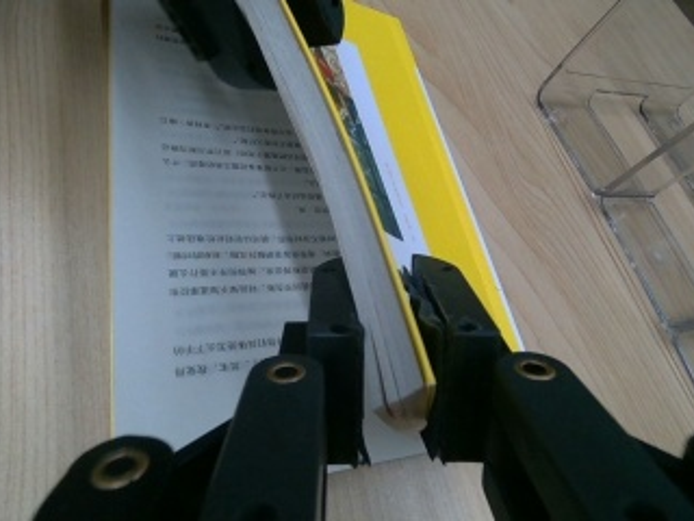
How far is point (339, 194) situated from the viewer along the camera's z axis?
0.093 m

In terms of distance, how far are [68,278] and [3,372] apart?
33 mm

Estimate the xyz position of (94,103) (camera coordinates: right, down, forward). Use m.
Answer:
(-0.101, -0.063, 0.187)

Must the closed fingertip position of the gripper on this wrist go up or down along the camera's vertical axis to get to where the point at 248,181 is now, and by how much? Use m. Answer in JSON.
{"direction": "up", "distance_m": 0.038}

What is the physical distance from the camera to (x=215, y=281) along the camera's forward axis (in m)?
0.167

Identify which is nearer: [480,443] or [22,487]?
[480,443]

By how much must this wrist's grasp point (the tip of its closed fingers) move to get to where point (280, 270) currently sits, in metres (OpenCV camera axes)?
(-0.033, -0.003, 0.063)

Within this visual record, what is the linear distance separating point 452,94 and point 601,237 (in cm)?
11.5

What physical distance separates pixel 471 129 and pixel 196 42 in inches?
6.79

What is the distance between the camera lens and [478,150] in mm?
255

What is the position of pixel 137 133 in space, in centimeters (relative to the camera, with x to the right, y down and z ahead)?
(-8.2, -4.9, 18.3)

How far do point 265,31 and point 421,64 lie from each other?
19.3 centimetres

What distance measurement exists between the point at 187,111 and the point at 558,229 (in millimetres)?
190

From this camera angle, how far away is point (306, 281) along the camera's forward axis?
17.7cm

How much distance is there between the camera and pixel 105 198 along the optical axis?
16.9 centimetres

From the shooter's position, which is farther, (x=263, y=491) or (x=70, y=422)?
(x=70, y=422)

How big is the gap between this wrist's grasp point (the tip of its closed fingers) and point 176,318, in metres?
0.080

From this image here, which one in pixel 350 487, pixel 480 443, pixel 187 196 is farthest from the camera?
pixel 187 196

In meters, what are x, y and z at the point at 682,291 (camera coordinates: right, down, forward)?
(0.184, 0.017, 0.258)

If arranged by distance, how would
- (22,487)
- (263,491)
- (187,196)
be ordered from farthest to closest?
(187,196), (22,487), (263,491)

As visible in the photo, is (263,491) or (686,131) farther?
(686,131)

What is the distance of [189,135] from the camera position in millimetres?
189

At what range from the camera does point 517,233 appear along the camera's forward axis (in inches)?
9.29

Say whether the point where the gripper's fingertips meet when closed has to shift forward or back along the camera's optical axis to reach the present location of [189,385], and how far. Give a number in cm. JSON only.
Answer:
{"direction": "forward", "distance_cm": 3.7}

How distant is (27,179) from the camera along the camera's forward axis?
0.163 meters

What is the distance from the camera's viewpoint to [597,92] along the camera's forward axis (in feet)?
1.021

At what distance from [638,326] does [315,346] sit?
219mm
